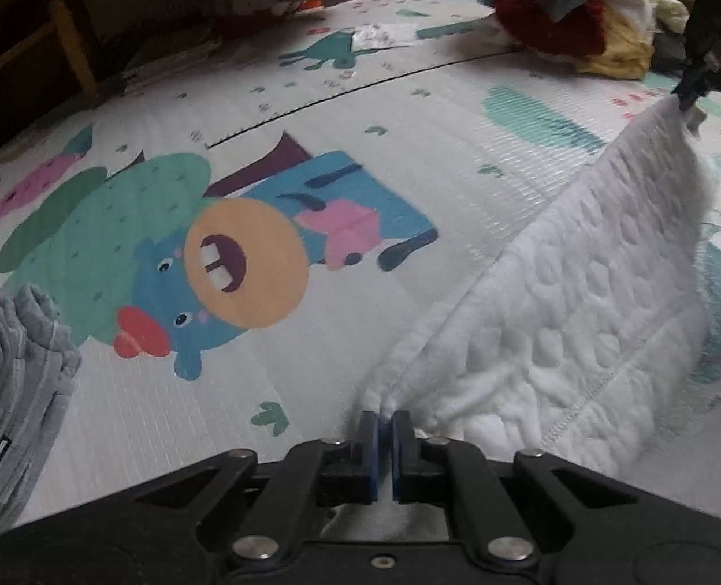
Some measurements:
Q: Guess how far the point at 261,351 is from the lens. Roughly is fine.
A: Around 0.29 m.
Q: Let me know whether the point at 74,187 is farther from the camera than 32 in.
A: nope
